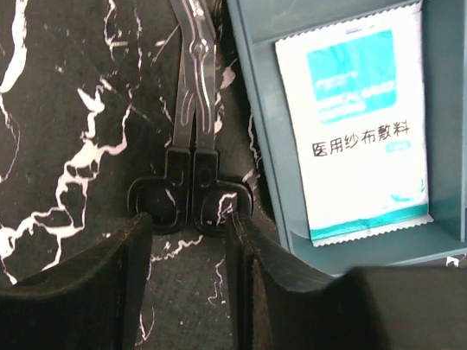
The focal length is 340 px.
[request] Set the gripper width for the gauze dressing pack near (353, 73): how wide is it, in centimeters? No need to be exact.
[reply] 6
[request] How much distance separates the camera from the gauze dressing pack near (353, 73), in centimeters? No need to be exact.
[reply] 14
